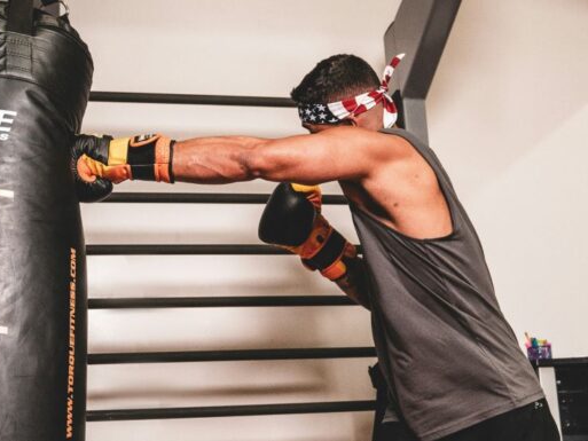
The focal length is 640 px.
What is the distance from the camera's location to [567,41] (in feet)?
9.08

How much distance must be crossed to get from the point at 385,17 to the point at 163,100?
101 centimetres

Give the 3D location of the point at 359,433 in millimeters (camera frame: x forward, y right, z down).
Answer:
(2261, 229, 749)

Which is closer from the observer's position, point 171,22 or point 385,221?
point 385,221

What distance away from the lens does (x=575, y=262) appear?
2.57m

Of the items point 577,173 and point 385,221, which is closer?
point 385,221

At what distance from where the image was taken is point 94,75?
2.31 meters

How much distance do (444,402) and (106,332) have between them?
1183mm

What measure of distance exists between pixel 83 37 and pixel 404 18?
45.3 inches

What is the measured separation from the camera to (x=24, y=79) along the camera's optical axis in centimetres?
133

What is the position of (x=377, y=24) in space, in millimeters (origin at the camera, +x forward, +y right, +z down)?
(2598, 337, -791)

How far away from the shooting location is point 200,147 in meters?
1.48

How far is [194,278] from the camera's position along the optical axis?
7.34 ft

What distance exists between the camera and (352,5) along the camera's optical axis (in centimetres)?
260

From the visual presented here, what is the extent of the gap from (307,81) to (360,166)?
1.21ft

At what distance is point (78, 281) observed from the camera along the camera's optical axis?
4.47 ft

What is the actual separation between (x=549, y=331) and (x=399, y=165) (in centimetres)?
129

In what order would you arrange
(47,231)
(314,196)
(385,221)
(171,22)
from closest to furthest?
1. (47,231)
2. (385,221)
3. (314,196)
4. (171,22)

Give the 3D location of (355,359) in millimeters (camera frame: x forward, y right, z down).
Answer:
(2318, 223, 499)

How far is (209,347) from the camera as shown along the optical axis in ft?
7.20

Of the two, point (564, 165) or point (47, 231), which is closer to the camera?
point (47, 231)

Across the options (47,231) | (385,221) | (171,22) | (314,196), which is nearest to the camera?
(47,231)

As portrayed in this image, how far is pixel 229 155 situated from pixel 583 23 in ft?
6.73
